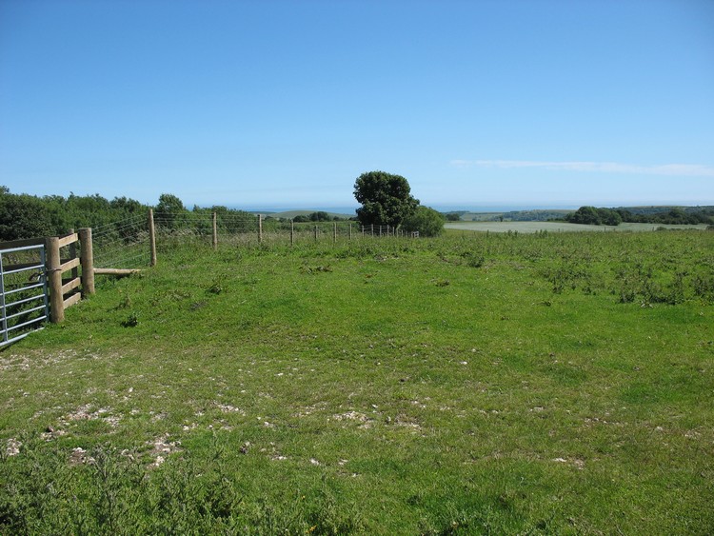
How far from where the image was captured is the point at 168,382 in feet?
28.3

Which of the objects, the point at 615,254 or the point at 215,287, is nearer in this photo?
the point at 215,287

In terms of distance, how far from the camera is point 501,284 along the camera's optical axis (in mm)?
16031

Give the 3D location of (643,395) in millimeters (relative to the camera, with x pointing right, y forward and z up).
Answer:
(4835, 8102, -2156)

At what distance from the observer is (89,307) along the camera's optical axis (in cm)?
1364

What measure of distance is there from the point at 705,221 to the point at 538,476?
195ft

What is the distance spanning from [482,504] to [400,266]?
14.2 metres

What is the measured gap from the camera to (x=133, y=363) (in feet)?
32.4

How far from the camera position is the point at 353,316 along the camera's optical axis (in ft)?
41.4

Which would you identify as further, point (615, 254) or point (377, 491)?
point (615, 254)

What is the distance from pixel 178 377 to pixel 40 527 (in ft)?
16.1

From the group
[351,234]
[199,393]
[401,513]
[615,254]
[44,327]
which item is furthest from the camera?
[351,234]

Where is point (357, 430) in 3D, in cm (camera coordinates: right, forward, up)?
(1, 670, -228)

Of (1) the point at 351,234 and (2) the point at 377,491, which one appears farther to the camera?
(1) the point at 351,234

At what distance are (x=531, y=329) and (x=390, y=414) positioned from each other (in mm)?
5816

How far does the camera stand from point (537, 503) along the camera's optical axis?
4812 millimetres

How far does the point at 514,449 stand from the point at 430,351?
13.9 ft

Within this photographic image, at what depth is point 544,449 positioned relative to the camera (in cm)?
611

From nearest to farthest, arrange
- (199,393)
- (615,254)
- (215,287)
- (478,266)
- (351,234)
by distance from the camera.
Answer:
(199,393) < (215,287) < (478,266) < (615,254) < (351,234)

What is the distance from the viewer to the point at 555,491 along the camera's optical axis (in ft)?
16.5

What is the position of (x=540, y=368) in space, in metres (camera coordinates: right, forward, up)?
(3.59, 9.40, -1.98)

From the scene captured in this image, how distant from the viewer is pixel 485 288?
15.3m

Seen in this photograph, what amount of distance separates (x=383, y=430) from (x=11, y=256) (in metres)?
22.2
